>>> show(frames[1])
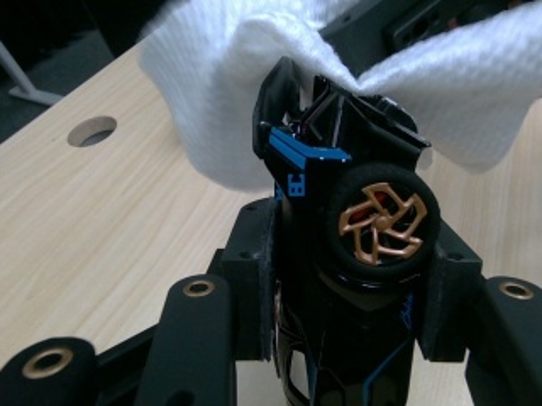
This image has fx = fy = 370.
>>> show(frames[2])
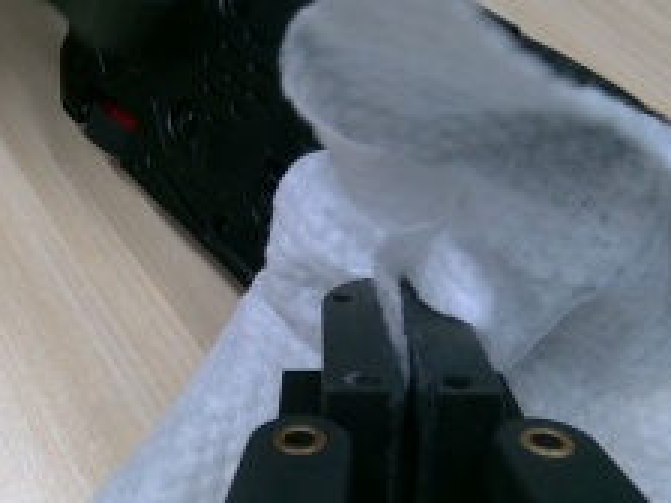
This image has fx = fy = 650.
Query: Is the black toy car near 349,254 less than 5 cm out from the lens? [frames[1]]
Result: no
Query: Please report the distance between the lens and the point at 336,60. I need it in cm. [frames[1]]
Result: It's roughly 8.7 cm from the lens.
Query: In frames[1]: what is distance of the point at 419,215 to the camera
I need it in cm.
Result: 7.4 cm from the camera.
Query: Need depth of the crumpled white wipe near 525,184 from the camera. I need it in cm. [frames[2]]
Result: Around 10.8 cm.
